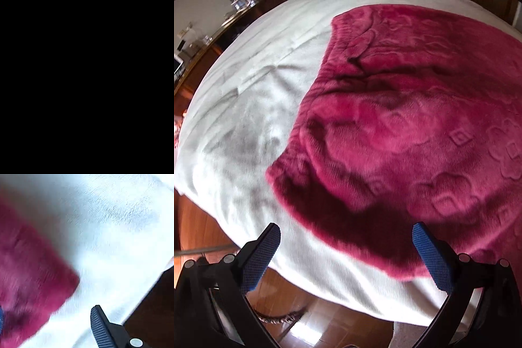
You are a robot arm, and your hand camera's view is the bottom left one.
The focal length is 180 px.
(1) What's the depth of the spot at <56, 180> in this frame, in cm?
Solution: 11.5 centimeters, roughly.
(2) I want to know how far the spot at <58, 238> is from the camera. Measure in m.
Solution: 0.124 meters.
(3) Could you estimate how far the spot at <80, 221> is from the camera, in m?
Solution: Depth: 0.128 meters.
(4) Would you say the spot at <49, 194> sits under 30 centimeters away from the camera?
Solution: yes
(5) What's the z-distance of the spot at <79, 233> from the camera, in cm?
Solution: I'd estimate 12.9 centimeters.
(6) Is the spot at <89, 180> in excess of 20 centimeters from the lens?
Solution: no
